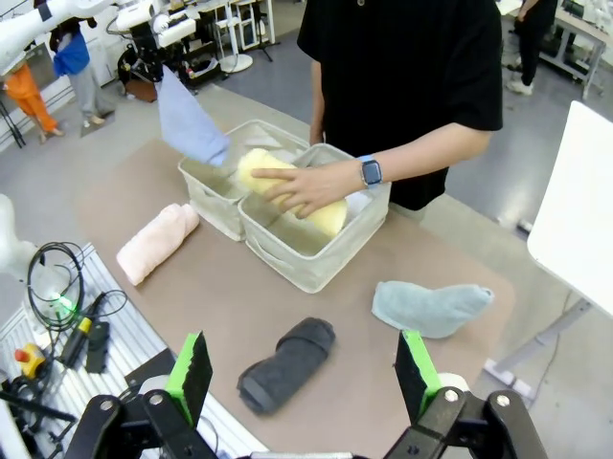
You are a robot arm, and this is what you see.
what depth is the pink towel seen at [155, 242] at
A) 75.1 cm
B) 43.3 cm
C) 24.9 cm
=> A) 75.1 cm
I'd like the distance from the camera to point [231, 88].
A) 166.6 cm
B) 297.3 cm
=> B) 297.3 cm
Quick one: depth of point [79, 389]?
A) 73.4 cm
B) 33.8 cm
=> A) 73.4 cm
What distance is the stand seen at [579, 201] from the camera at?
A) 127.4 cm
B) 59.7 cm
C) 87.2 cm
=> C) 87.2 cm
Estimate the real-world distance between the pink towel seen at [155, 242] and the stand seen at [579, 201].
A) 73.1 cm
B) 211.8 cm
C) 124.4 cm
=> C) 124.4 cm
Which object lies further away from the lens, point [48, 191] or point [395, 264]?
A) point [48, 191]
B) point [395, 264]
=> A) point [48, 191]
